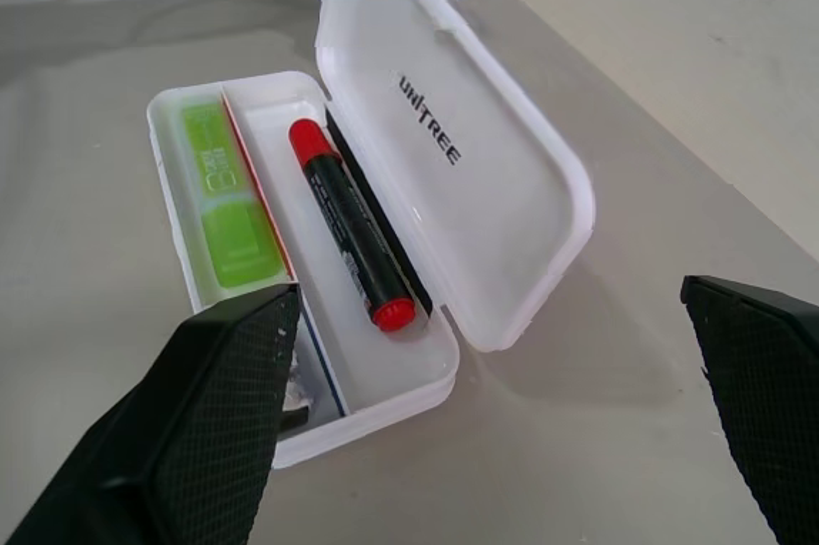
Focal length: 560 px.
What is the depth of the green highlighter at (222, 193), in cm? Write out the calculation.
Physical size ≈ 2.3 cm
Opposite edges: (201, 200), (253, 184)
Apparent size = sqrt((253 - 201)^2 + (200 - 184)^2) = 54 px
Distance from the camera = focal length * physical size / apparent size = 560 * 2.3 / 54 = 23.9 cm
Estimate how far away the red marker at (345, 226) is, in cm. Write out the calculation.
Physical size ≈ 1.6 cm
Opposite edges: (332, 233), (367, 215)
Apparent size = sqrt((367 - 332)^2 + (233 - 215)^2) = 39 px
Distance from the camera = focal length * physical size / apparent size = 560 * 1.6 / 39 = 23.0 cm
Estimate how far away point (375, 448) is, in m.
0.201
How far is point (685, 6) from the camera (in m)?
0.472
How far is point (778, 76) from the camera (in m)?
0.420
